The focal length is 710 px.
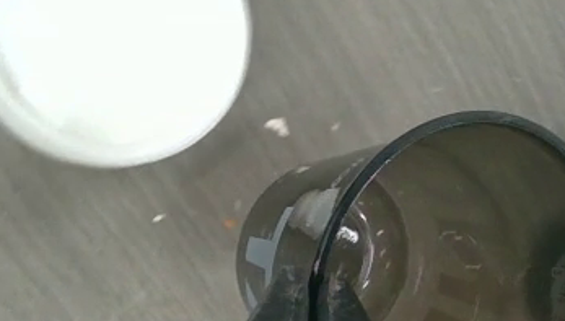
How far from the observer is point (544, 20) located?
1.163ft

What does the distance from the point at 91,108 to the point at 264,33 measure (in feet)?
0.292

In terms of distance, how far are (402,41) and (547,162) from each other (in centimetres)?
17.4

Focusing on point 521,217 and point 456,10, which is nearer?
point 521,217

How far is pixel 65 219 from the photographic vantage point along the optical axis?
0.894 ft

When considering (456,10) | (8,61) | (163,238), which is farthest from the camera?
(456,10)

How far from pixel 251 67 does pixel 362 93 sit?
0.053m

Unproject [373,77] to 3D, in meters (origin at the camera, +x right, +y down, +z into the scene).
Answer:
(0.042, -0.037, 0.319)

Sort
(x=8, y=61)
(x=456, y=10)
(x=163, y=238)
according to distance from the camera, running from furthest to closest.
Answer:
(x=456, y=10)
(x=163, y=238)
(x=8, y=61)

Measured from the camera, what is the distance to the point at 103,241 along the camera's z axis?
10.93 inches

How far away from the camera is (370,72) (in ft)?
1.046

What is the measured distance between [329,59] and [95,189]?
0.373ft

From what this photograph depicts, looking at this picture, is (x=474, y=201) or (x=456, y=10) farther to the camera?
(x=456, y=10)

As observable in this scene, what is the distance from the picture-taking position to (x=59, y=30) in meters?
0.238

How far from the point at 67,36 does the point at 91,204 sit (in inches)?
2.70

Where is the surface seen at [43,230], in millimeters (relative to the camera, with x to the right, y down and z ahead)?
(-89, 27, 269)

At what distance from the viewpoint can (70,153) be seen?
23.4cm

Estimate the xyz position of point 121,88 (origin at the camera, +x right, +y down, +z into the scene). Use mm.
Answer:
(-54, -24, 244)

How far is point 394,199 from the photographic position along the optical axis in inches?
7.92

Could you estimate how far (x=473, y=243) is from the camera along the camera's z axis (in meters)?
0.190

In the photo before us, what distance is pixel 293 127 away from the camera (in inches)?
12.03

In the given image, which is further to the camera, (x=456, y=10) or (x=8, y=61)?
(x=456, y=10)

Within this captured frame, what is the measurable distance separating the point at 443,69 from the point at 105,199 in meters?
0.166
